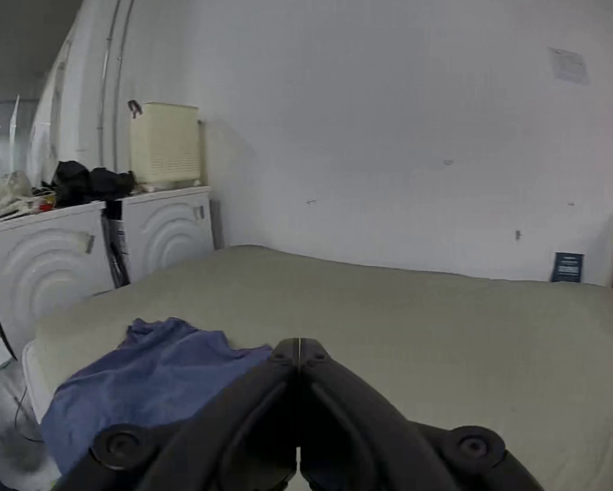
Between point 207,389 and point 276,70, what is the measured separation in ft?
4.60

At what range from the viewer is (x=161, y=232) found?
1.10 m

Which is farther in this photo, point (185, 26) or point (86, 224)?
point (185, 26)

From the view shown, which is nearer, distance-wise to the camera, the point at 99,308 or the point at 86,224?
the point at 99,308

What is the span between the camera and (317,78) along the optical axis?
106.4 cm

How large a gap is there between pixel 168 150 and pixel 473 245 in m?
1.59

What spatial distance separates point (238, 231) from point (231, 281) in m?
0.61

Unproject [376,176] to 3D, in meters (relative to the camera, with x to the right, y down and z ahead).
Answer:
(0.312, -0.301, 1.074)

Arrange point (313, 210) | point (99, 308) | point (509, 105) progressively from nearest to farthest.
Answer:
1. point (99, 308)
2. point (509, 105)
3. point (313, 210)

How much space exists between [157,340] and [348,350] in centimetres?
46.7

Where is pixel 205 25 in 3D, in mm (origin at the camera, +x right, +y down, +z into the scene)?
(-706, -1514, 1240)

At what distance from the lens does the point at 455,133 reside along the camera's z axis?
2.878ft

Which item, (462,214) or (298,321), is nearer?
(298,321)

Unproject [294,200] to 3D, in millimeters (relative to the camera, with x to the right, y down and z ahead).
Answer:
(-63, -228, 1285)

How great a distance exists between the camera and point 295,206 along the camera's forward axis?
129.0 centimetres

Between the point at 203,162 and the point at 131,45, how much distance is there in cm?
132.4

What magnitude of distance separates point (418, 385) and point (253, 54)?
1.63 metres

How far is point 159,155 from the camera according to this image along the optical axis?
117.3 cm

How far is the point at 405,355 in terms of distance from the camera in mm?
517

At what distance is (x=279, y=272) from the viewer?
1.03 m

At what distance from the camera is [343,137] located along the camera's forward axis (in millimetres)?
1094

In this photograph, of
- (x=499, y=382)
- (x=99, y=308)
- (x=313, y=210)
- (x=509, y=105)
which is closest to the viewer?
(x=499, y=382)

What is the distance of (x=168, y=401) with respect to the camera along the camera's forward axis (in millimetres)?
382
